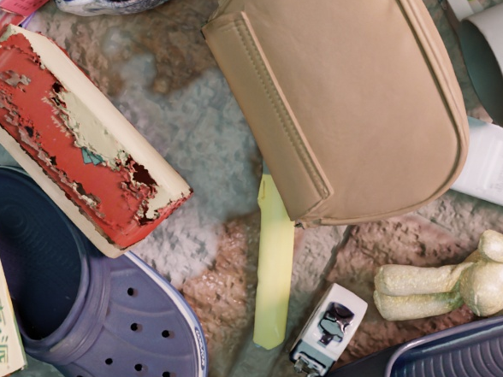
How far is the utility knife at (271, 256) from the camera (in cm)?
60.7
